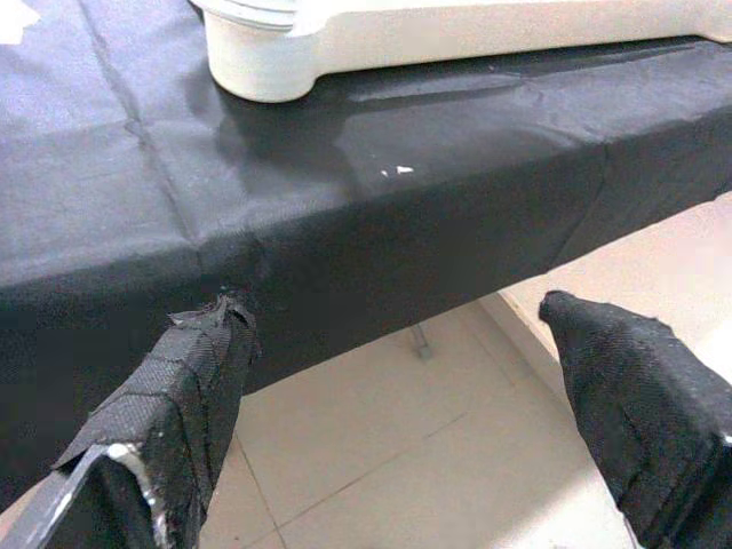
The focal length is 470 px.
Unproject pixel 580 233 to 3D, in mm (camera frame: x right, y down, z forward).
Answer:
(140, -27, 313)

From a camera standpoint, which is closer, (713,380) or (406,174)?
(713,380)

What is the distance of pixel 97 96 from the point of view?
0.199 meters

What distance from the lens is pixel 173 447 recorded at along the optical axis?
66 millimetres

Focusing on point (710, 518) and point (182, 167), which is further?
point (182, 167)

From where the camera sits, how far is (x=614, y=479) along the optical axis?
78 millimetres

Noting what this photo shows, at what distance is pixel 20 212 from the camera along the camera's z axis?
0.505 feet

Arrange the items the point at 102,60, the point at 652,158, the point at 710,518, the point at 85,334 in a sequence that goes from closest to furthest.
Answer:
1. the point at 710,518
2. the point at 85,334
3. the point at 102,60
4. the point at 652,158

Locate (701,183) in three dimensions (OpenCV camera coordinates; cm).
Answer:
(26.9, -7.4, 37.9)

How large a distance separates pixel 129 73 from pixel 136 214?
91 mm

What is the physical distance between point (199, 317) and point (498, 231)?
200 millimetres

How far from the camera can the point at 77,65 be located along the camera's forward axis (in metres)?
0.209

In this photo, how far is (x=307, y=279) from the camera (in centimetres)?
19.9

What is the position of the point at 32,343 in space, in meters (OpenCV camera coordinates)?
(-0.109, 0.022, 0.147)

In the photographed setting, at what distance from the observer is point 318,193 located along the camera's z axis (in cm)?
19.4

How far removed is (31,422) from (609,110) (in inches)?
13.53

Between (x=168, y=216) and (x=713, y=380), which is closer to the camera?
(x=713, y=380)

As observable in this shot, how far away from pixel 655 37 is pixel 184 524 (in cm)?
47.8

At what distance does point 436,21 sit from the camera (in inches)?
10.37

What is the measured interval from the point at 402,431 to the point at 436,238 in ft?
2.329

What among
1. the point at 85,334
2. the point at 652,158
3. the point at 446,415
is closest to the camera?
the point at 85,334

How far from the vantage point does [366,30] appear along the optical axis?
243 millimetres

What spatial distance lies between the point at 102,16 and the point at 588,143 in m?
0.272
